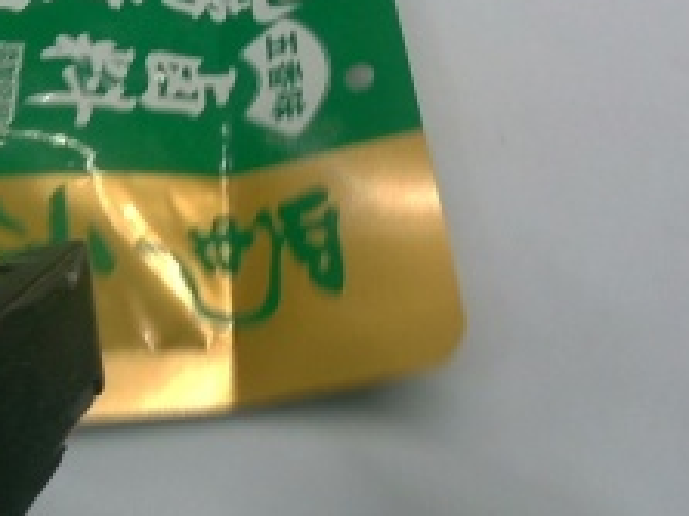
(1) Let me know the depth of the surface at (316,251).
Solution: 16.2cm.
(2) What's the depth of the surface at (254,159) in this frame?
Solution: Maybe 17.6cm.
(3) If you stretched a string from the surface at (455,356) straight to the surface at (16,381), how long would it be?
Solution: roughly 12.0cm
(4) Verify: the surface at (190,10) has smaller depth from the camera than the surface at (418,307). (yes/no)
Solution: No
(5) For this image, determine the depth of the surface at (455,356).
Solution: It's roughly 17.3cm from the lens.
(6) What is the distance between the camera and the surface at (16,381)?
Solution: I'd estimate 7.2cm.
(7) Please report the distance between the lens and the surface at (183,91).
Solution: I'd estimate 18.4cm.
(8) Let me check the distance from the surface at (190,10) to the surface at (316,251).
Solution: About 8.9cm.
